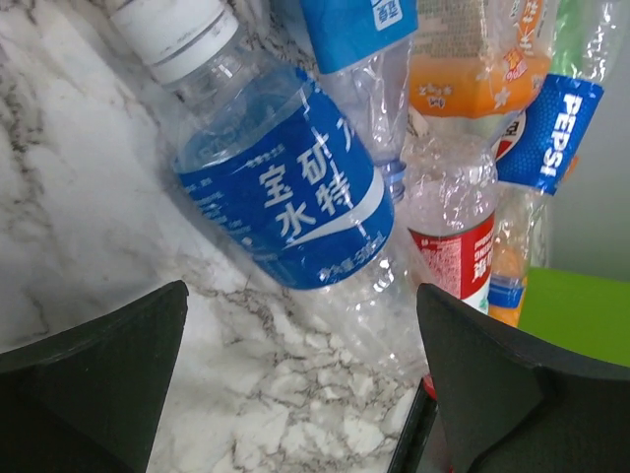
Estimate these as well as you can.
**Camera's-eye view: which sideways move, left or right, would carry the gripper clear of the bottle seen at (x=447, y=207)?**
left

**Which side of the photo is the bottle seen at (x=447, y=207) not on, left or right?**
left

